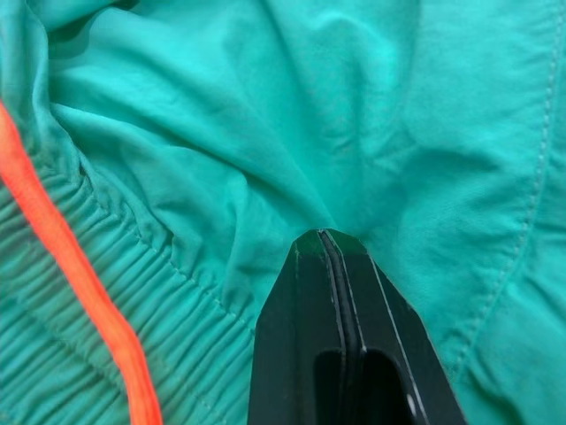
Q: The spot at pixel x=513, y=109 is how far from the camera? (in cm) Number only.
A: 8.0
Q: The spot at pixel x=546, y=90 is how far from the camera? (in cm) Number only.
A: 7.8
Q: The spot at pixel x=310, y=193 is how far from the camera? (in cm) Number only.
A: 9.6
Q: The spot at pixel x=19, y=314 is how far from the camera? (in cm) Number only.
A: 7.5
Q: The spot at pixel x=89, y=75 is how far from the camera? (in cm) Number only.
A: 10.1
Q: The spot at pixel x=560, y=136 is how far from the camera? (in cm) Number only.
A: 7.5
